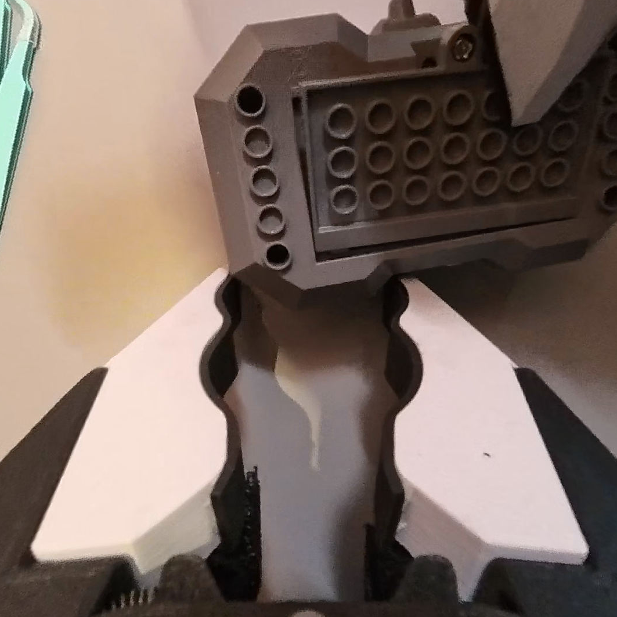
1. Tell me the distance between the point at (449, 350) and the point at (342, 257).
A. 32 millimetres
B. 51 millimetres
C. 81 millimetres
A
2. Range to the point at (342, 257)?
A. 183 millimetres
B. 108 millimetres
B
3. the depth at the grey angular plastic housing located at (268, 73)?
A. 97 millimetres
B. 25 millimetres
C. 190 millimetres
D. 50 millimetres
A
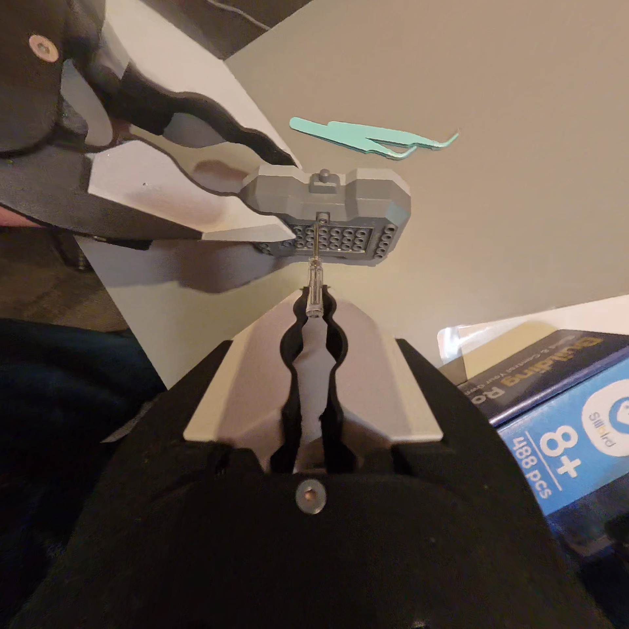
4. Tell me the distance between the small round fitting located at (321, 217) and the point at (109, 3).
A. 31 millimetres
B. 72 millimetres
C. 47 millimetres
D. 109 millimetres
D
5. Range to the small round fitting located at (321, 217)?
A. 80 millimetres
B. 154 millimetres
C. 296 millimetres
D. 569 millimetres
B
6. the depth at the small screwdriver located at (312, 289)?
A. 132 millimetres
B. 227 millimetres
A
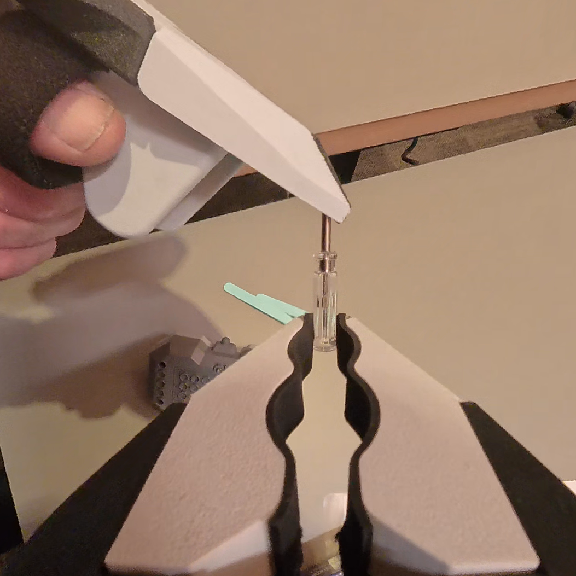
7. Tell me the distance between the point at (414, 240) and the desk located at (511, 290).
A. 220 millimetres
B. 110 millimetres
B
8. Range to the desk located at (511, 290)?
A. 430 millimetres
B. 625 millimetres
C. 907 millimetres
A
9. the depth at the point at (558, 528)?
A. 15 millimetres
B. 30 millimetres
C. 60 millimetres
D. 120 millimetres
C
